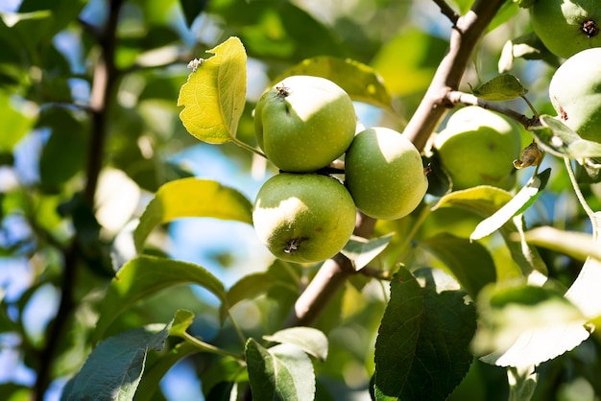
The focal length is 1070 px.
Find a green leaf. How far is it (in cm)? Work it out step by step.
Position in the image: (149, 284)
Opposite edges: (103, 299), (207, 271)
Size in pixels = √((207 - 103)² + (299 - 271)²) = 108 px
Real size ≈ 5.9 cm
Depth = focal length · real size / size in pixels = 1070 · 5.9 / 108 = 58.5 cm
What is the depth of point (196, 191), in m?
0.588
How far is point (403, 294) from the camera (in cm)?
52.8
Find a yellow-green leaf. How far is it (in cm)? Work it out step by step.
Position in the image: (192, 205)
Opposite edges: (140, 216), (244, 197)
Size in pixels = √((244 - 140)² + (216 - 197)²) = 106 px
Real size ≈ 5.9 cm
Depth = focal length · real size / size in pixels = 1070 · 5.9 / 106 = 59.6 cm
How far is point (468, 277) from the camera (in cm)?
61.4
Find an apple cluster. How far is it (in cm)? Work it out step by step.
Position in the image: (306, 179)
Opposite edges: (293, 76), (348, 237)
Size in pixels = √((348 - 293)² + (237 - 76)²) = 170 px
Real size ≈ 8.0 cm
Depth = focal length · real size / size in pixels = 1070 · 8.0 / 170 = 50.4 cm
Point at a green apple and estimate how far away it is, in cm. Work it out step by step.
Position in the image: (303, 216)
Opposite edges: (252, 212), (354, 221)
Size in pixels = √((354 - 252)² + (221 - 212)²) = 102 px
Real size ≈ 4.8 cm
Depth = focal length · real size / size in pixels = 1070 · 4.8 / 102 = 50.4 cm
